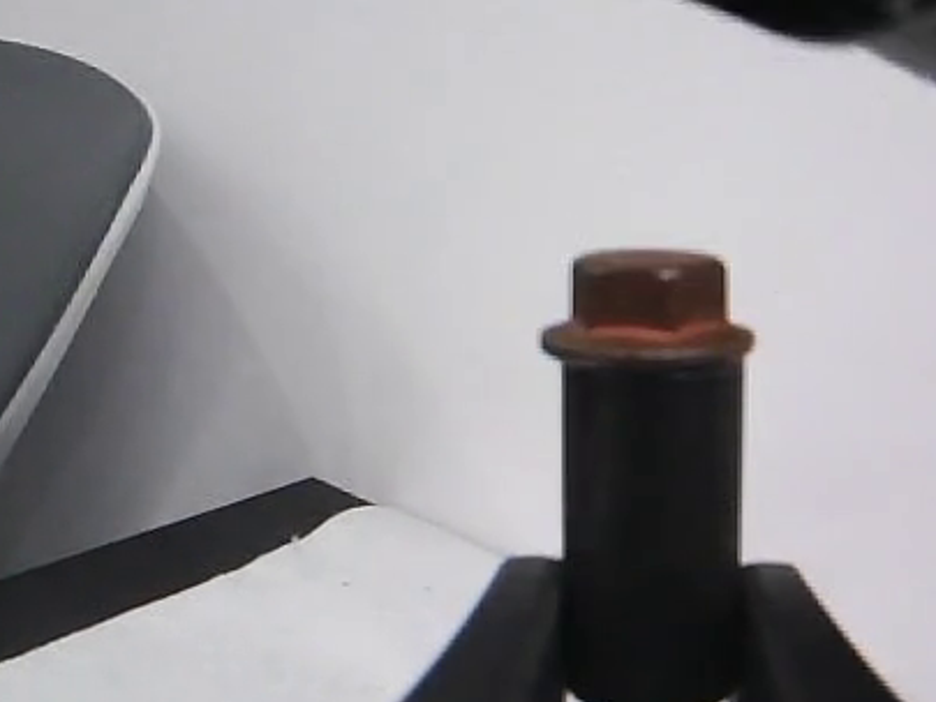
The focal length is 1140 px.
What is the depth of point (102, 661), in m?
0.563
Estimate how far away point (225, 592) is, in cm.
65.9
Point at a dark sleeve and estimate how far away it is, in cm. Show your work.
Location: (652, 504)
Endpoints: (562, 584), (740, 584)
Size in pixels = 740 - 562 = 178 px
True size ≈ 1.7 cm
Distance from the camera = focal length × true size / size in pixels = 1140 × 1.7 / 178 = 10.9 cm
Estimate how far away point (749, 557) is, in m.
0.712
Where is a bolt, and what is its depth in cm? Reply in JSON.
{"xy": [648, 303], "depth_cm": 10.5}
